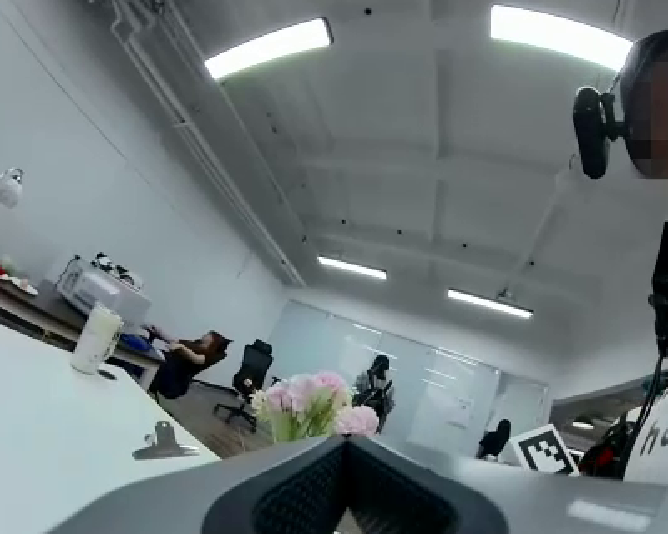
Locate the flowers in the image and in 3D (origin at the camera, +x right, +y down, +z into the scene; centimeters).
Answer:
(314, 401), at (-2.7, 17.6, 30.1)

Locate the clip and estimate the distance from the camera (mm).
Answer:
(164, 443), 385 mm

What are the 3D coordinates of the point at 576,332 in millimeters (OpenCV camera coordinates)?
(4108, 937, 3100)

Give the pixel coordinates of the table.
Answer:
(0, 426)

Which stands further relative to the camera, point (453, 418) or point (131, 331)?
point (453, 418)

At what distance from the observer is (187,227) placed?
334.5 cm

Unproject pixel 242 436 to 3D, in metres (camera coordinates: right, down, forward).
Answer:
(-1.182, 2.069, 2.615)

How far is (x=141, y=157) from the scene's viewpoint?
2.57 metres

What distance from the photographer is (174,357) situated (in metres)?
1.99

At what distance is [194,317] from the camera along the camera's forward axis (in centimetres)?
361.3

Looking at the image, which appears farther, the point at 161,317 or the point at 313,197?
the point at 313,197

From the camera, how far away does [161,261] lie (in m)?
3.04

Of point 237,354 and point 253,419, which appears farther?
point 237,354

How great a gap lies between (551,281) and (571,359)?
4.756ft

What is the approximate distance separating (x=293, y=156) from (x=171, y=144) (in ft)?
5.51

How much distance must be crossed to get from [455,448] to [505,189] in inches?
148.63

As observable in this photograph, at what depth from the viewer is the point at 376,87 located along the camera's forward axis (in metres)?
2.45

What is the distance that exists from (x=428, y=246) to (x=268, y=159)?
117.12 inches

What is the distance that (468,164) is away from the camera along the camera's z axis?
104.45 inches

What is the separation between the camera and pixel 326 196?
4.30 metres
